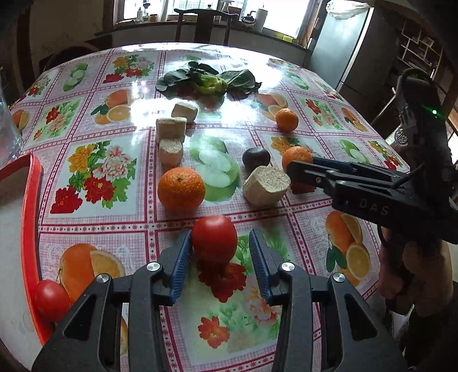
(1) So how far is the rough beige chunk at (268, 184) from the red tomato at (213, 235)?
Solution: 62 millimetres
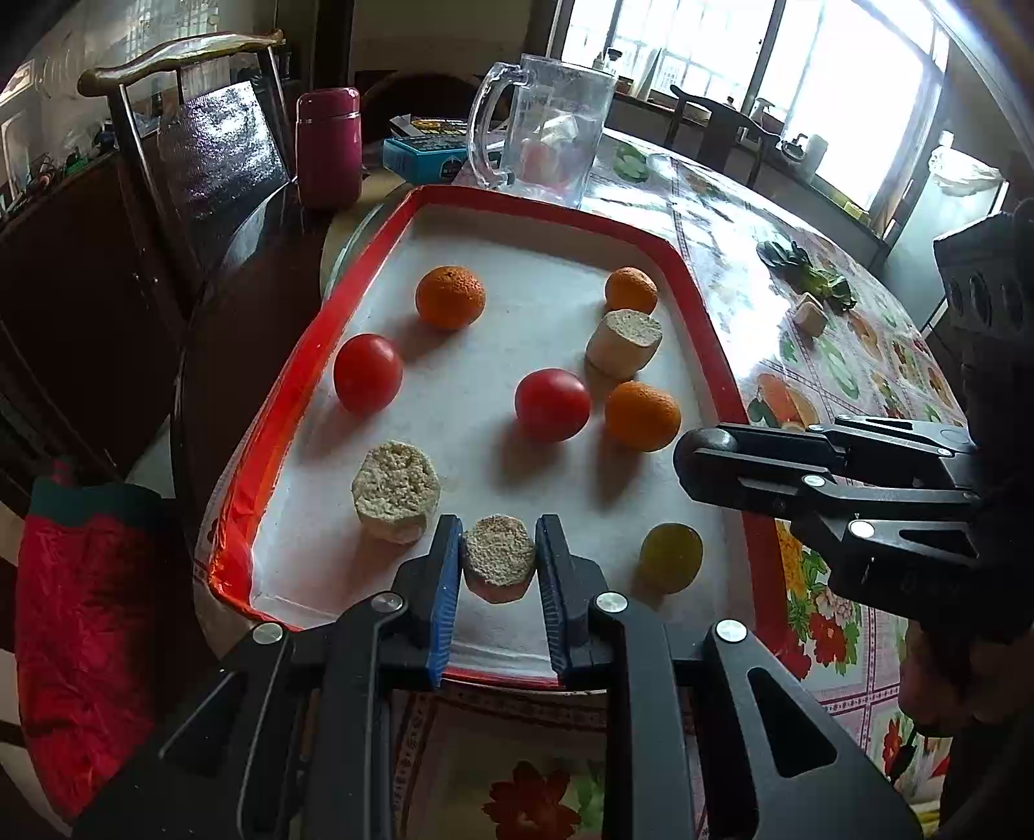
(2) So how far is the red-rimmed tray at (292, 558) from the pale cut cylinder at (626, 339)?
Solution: 177 millimetres
